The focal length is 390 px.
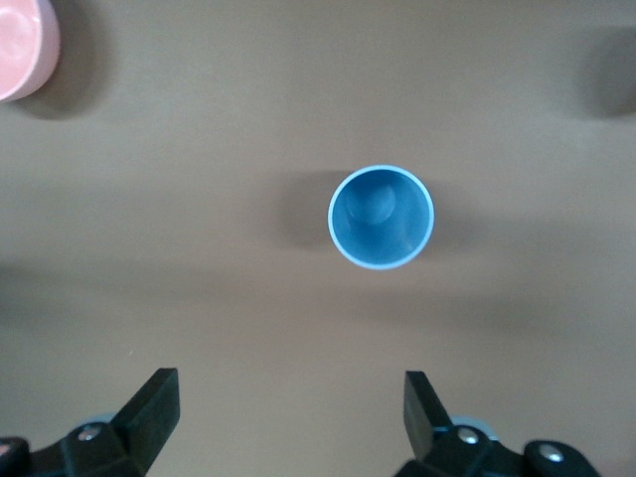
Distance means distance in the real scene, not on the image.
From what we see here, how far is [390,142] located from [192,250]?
23.4 cm

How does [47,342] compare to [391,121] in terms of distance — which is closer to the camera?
[391,121]

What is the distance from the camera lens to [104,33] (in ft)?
1.197

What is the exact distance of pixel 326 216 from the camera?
396 mm

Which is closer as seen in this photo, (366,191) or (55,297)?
(366,191)

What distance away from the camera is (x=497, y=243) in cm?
39.4

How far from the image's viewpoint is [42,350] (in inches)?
17.74

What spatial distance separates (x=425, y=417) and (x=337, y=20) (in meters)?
0.349

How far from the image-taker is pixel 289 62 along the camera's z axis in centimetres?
36.3

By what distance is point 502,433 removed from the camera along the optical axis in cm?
44.6

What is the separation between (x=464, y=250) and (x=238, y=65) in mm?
291

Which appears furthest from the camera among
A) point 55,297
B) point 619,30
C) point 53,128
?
point 55,297

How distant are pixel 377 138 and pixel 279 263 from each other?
16.3cm

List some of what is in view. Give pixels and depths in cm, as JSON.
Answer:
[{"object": "cup", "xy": [381, 217], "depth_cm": 39.4}]

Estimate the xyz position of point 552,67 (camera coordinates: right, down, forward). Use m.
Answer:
(0.215, -0.161, 0.353)

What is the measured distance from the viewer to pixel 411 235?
1.041 feet

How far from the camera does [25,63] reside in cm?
36.1

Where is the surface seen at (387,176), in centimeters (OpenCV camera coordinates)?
(6.3, -6.0, 36.5)
